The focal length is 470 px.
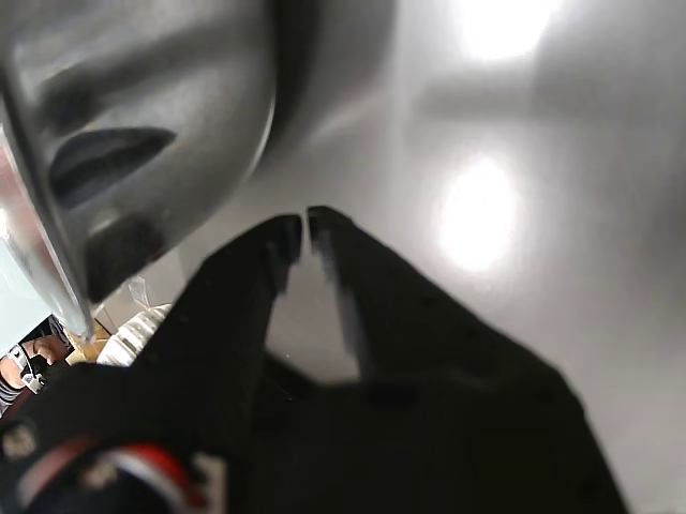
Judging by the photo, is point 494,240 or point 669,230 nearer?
point 669,230

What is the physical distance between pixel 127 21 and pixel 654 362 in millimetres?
195

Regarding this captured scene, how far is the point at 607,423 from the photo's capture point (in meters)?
0.16

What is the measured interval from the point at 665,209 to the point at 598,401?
91 millimetres

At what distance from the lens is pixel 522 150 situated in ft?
0.41

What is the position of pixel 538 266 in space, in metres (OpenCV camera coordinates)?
(0.069, 0.002, 0.142)

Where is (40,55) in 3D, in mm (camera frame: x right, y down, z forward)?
(-61, -43, 71)

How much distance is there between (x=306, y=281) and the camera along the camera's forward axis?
22.7cm

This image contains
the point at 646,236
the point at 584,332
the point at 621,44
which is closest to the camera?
the point at 621,44

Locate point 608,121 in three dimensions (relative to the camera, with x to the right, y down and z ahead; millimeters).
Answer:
(74, -37, 101)

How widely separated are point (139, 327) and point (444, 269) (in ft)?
0.69

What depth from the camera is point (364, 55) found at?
135 millimetres

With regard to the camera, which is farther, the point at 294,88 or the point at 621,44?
the point at 294,88

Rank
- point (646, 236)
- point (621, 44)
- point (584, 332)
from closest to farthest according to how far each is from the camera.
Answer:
point (621, 44) → point (646, 236) → point (584, 332)

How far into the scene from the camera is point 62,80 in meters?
0.08

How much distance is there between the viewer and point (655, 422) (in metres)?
0.14

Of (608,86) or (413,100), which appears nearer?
(608,86)

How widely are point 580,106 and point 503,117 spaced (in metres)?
0.03

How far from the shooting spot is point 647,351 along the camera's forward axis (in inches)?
5.08

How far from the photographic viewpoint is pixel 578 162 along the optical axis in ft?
0.37

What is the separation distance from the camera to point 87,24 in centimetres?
7.8

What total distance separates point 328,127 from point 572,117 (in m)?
0.09

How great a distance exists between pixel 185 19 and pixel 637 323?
16.7 centimetres
